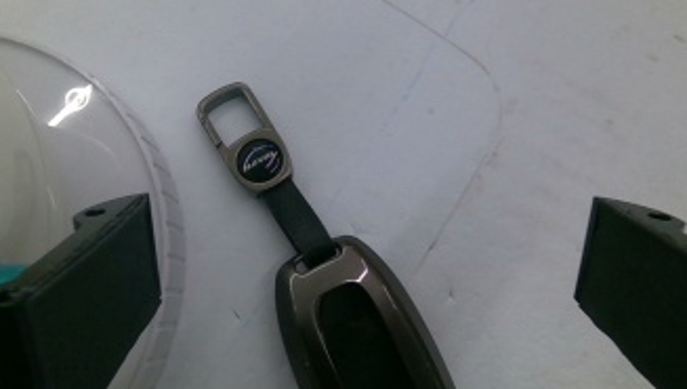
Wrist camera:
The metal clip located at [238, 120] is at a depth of 16.3 cm.
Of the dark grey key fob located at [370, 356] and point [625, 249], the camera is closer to point [625, 249].
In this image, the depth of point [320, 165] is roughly 16.1 cm.
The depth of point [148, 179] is 14.2 cm.
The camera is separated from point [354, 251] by 13.7 cm.
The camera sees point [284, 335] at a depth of 13.3 cm.
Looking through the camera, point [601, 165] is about 16.8 cm away.
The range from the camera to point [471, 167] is 16.5 cm.
